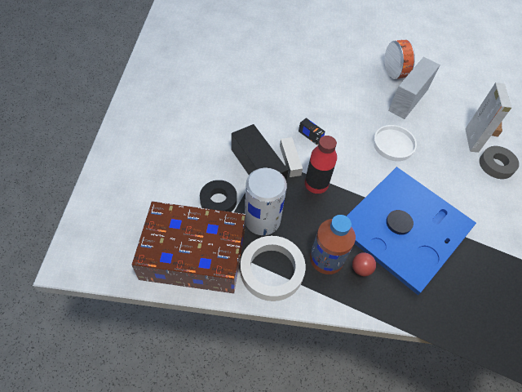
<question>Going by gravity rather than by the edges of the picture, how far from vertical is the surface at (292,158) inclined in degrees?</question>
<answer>89</answer>
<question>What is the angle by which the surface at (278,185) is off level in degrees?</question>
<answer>0</answer>
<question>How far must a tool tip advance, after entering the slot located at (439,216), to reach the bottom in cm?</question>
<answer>0.8</answer>
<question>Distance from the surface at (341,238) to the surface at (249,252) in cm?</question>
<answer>16.3</answer>
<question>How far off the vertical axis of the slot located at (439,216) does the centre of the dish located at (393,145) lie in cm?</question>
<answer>18.8</answer>
